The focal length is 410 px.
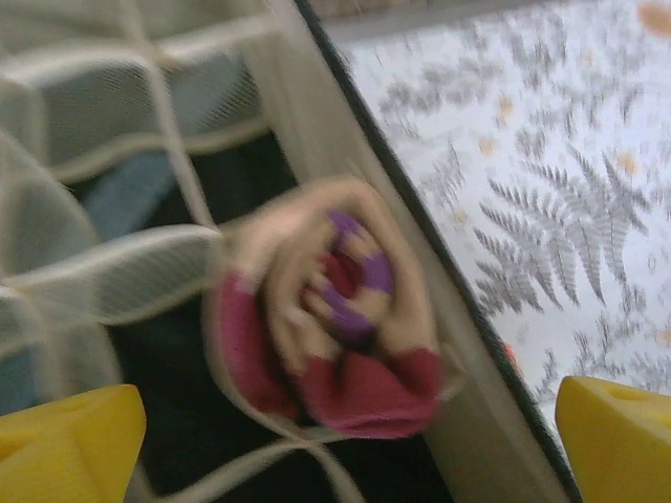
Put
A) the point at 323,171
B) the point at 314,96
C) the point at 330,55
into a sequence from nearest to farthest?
the point at 330,55
the point at 314,96
the point at 323,171

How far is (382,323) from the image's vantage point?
125 millimetres

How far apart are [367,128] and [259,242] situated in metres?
0.054

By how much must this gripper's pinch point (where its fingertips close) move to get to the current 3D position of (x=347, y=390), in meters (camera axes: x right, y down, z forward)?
(0.001, 0.004, 0.019)

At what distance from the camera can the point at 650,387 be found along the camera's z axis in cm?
23.4

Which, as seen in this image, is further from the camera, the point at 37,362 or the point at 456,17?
the point at 456,17

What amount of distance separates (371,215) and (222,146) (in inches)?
5.14

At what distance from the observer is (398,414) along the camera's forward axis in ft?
0.352

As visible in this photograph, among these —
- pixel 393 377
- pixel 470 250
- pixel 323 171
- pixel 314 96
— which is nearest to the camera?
pixel 393 377

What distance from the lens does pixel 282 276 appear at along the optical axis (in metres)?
0.130

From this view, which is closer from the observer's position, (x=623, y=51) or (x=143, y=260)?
(x=143, y=260)

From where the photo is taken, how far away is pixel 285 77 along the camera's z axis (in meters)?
0.186

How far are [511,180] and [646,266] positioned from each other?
0.104 meters

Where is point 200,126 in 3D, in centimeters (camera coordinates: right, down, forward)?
(-7.8, -7.1, 22.8)

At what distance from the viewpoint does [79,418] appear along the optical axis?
75 millimetres

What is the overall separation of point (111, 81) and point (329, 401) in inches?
5.84

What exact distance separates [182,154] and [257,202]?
4.9 centimetres

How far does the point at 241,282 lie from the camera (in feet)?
0.405

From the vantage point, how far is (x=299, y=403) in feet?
0.418

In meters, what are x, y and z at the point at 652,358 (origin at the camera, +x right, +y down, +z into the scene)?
(0.187, 0.064, 0.241)

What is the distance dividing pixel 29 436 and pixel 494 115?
29.5 centimetres

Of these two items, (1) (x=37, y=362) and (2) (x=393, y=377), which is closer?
(2) (x=393, y=377)

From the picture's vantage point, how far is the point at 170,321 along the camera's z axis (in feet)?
0.642

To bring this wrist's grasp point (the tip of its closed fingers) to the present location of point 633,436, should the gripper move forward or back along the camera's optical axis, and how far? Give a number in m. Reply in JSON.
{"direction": "back", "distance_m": 0.025}

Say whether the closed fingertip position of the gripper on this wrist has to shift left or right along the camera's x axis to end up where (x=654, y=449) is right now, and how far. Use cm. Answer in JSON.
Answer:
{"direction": "right", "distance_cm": 4.8}

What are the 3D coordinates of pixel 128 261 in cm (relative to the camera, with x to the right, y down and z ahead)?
(-6.6, 0.3, 12.8)

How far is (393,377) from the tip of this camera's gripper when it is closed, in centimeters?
2.6
